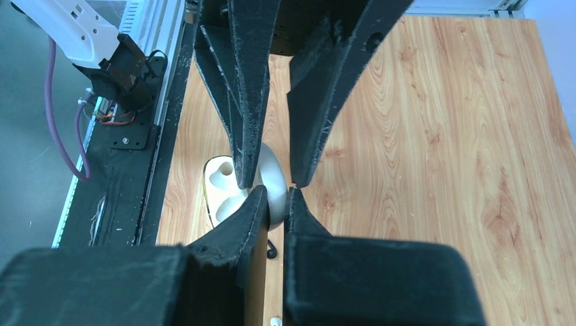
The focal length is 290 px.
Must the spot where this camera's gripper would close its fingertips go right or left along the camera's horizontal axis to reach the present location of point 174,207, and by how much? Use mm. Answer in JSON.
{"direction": "left", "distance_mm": 176}

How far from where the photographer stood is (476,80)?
55.8 centimetres

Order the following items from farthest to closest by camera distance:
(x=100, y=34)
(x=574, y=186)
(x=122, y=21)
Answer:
(x=122, y=21)
(x=574, y=186)
(x=100, y=34)

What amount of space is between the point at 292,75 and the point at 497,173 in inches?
19.22

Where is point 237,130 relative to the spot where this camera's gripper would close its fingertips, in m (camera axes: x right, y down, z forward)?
(-0.017, -0.033, -0.010)

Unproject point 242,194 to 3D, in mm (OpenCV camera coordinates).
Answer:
(-22, 17, 148)

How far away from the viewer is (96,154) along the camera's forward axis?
513mm

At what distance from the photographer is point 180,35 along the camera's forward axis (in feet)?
2.008

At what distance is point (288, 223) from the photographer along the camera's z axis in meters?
0.100

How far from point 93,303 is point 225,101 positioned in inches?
5.10

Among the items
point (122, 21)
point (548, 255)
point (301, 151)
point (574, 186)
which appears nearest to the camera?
point (301, 151)

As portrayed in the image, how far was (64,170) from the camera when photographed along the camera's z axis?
19.90 inches

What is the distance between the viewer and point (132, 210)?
48.1 cm

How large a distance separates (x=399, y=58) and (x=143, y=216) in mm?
560

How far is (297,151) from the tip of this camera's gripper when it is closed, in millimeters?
27

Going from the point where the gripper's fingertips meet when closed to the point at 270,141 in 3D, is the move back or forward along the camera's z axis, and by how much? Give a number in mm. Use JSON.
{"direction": "forward", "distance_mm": 371}

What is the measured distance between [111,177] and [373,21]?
51.6cm

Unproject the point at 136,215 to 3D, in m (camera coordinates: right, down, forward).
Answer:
(-0.245, 0.090, 0.477)

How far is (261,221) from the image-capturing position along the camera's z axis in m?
0.101

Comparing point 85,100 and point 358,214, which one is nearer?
point 358,214

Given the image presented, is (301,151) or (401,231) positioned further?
(401,231)

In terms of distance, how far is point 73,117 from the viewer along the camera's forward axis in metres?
0.543

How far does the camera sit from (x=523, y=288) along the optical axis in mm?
430

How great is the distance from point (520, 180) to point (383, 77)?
0.295m

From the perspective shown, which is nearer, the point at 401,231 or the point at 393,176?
the point at 401,231

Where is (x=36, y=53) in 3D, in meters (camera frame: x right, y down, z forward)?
(-0.514, -0.223, 0.596)

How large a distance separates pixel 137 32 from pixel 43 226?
410 millimetres
